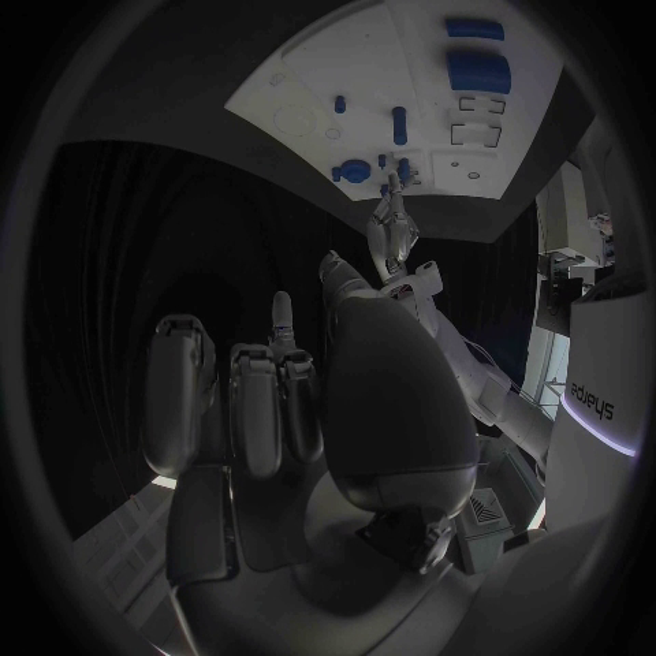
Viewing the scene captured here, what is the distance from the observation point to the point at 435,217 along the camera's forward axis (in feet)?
1.588

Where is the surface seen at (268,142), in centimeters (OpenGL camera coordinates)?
(-9.6, 25.7, -25.1)

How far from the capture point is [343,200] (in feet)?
1.586

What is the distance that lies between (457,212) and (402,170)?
28.8 cm

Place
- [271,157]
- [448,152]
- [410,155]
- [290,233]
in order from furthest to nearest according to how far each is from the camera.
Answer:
[290,233], [271,157], [410,155], [448,152]

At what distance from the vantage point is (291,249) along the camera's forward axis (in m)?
0.776

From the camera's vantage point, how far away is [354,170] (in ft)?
0.986

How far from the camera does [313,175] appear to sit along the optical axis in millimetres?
363

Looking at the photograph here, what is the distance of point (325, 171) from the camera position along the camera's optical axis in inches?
13.28

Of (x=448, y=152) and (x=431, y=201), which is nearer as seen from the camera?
(x=448, y=152)

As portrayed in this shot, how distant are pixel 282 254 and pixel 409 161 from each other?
0.596 metres

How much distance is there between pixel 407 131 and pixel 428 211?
31.7 cm

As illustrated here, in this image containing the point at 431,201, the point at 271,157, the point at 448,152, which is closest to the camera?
the point at 448,152

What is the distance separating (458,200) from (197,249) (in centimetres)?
81.8

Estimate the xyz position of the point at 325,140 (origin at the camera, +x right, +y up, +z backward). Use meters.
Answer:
(0.004, 0.245, -0.243)

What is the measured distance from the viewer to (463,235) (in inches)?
21.96

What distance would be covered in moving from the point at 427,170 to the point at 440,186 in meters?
0.068

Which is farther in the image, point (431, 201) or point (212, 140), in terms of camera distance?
point (431, 201)

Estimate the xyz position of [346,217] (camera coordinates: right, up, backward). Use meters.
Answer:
(0.083, 0.318, -0.626)

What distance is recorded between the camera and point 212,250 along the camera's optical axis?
0.596 m

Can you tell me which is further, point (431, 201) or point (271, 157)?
point (431, 201)

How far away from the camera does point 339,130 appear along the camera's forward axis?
22.0 centimetres

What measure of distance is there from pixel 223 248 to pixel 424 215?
71.5cm
